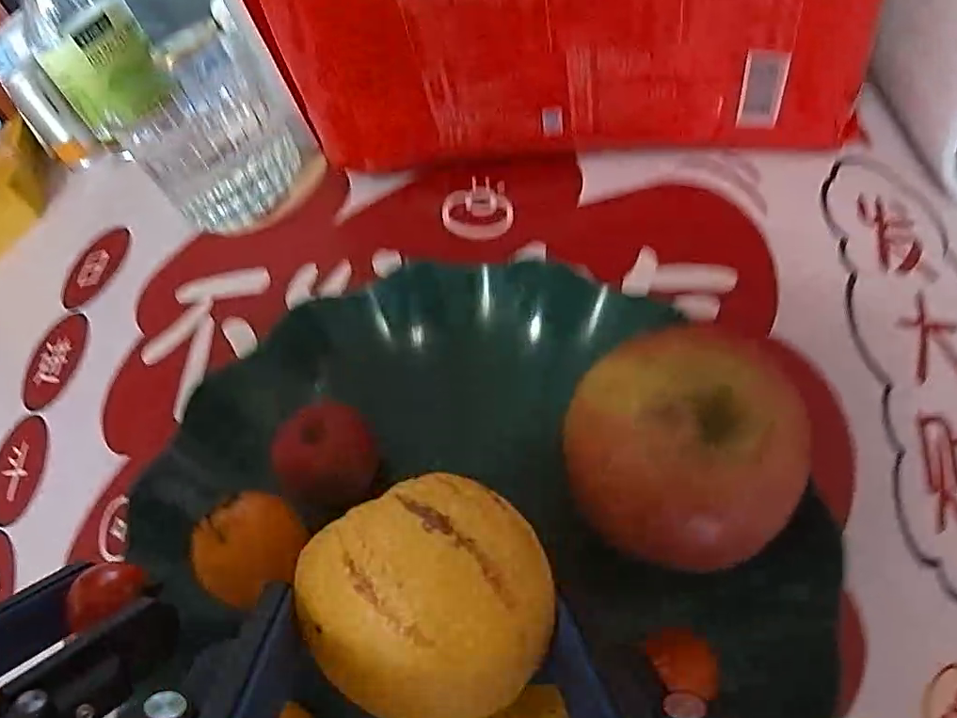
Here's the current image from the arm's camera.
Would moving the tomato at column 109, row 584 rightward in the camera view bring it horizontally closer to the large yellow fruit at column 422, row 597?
yes
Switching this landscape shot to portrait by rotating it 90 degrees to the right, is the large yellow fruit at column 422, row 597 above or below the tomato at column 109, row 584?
below
